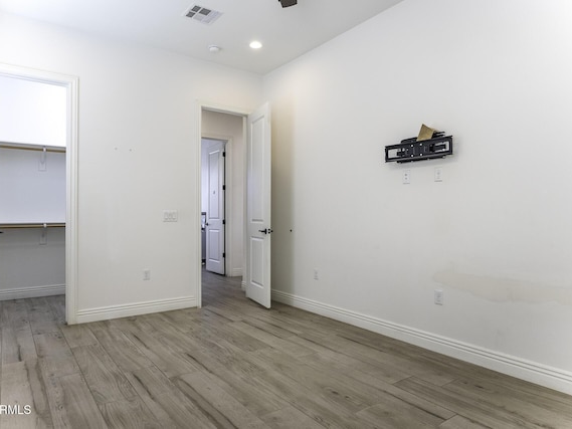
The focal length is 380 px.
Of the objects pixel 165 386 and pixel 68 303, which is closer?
pixel 165 386

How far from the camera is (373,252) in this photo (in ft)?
11.8

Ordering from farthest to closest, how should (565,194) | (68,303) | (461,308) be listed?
(68,303), (461,308), (565,194)

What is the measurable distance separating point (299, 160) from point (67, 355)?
2959 mm

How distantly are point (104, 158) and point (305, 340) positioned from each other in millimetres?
2683

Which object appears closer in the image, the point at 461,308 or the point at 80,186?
the point at 461,308

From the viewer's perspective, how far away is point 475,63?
281 centimetres

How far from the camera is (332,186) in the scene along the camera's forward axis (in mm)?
4045

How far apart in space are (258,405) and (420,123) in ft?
8.00

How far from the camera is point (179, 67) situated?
4.39m

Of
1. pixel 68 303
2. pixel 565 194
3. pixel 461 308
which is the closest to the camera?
pixel 565 194

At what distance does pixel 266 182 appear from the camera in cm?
443

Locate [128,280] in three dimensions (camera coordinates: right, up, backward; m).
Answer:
(-1.67, -0.70, -4.05)

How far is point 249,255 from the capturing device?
4.88m

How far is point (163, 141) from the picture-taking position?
4269mm

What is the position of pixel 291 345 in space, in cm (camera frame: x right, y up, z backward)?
(4, -108, -318)

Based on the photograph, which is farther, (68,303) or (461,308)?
(68,303)

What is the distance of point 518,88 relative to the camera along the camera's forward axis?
2583mm

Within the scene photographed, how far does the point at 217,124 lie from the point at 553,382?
5.43 m

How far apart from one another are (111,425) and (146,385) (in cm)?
47

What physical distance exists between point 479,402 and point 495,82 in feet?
6.83

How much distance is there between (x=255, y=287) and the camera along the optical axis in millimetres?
4676

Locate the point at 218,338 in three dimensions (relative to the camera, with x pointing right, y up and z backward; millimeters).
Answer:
(-588, -1079, -3349)
